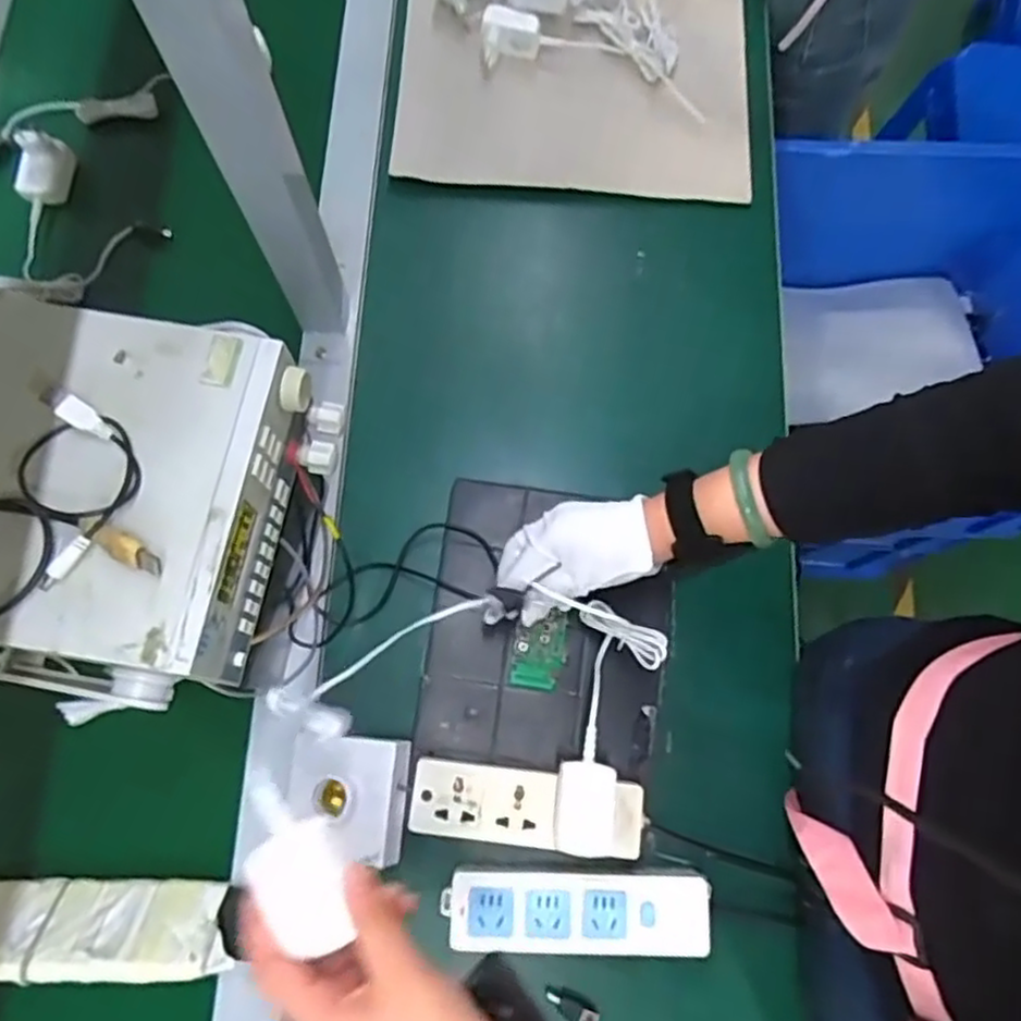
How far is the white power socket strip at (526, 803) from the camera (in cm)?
56.8
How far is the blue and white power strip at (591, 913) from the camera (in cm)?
57.4
